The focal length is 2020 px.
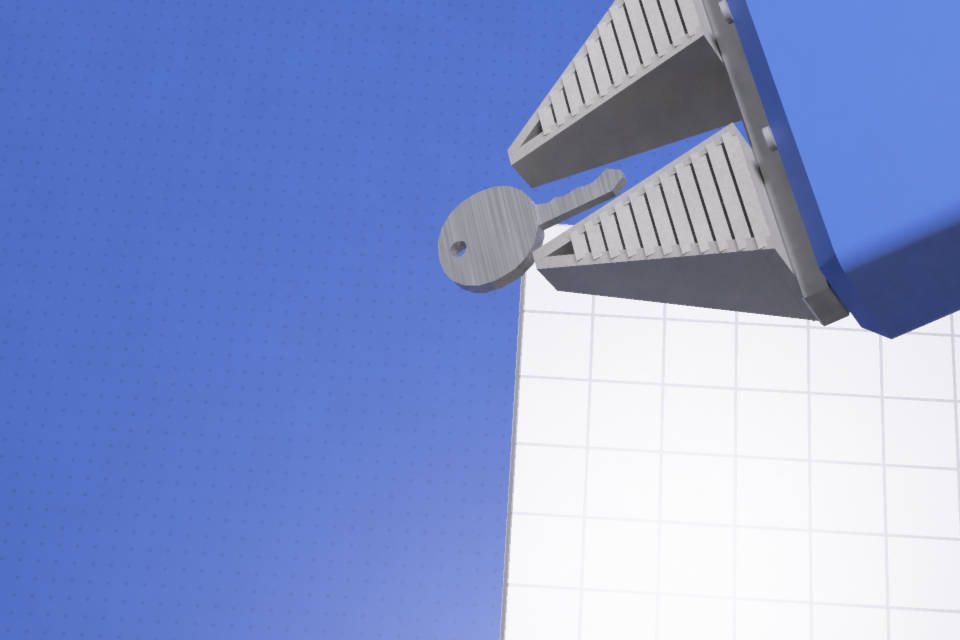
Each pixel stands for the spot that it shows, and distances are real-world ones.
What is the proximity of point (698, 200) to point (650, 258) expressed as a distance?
0.57 inches

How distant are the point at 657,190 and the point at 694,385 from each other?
36.2 centimetres

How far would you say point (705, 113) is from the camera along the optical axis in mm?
422

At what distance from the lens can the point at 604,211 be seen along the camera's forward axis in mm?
402

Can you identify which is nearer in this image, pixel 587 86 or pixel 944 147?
pixel 944 147

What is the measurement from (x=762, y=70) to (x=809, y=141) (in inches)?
0.88

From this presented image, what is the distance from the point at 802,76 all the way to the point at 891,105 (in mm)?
20

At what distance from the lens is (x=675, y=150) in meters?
1.60

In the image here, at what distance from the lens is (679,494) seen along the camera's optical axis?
2.402 feet

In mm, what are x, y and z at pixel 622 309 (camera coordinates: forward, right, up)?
(765, 54, 4)

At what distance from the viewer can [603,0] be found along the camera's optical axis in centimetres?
165.9

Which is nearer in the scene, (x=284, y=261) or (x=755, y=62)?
(x=755, y=62)

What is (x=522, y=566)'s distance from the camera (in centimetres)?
72.0

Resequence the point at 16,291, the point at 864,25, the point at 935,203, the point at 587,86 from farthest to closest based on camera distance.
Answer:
the point at 16,291, the point at 587,86, the point at 864,25, the point at 935,203

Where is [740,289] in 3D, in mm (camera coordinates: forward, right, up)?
(391, 51, 6)

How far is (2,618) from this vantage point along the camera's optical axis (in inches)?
56.19

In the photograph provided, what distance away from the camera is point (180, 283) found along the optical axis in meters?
1.54

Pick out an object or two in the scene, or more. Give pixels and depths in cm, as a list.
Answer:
- key (509, 230): 42.1 cm
